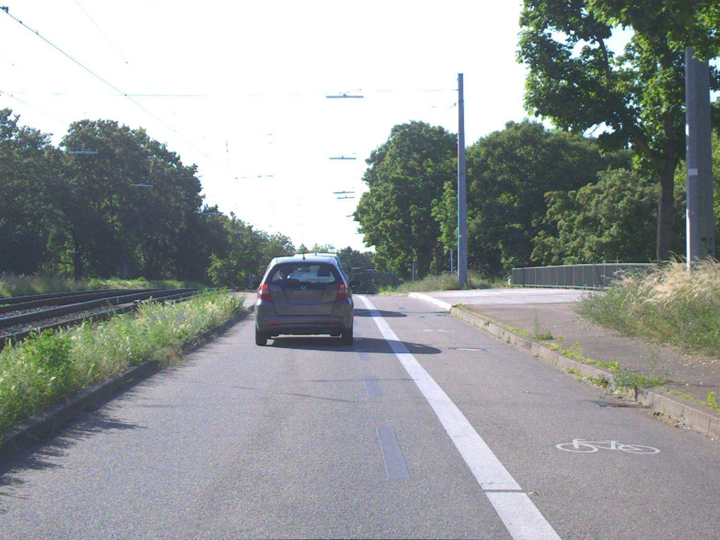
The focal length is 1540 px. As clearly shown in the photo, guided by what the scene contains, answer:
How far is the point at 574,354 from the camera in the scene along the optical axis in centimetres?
2244

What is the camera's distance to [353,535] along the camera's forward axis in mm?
8378

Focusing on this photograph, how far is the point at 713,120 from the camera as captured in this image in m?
27.2

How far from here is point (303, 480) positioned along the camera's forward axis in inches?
409

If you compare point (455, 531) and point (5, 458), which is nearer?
point (455, 531)

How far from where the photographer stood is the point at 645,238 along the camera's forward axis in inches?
2708

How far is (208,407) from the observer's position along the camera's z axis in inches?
601

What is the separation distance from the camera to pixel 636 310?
1135 inches

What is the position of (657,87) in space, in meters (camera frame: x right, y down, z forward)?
(6.06, -3.69, 31.42)

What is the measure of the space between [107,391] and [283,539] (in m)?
7.61

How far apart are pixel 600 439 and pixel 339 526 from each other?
4834 mm

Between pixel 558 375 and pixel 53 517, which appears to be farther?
pixel 558 375

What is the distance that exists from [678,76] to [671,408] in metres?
15.4

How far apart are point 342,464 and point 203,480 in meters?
1.21

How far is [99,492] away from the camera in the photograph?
9907 mm

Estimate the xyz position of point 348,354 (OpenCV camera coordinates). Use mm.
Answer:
(-173, 1296, 23867)

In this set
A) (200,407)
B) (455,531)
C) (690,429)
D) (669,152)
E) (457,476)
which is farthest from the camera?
(669,152)

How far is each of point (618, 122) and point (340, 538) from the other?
846 inches

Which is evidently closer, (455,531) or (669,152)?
(455,531)

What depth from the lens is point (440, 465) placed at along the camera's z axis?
36.3ft

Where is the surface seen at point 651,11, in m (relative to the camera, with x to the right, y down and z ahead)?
(3.27, -2.88, 17.26)

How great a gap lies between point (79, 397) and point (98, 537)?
5.97m

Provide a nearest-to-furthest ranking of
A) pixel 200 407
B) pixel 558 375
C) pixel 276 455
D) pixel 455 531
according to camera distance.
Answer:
pixel 455 531
pixel 276 455
pixel 200 407
pixel 558 375
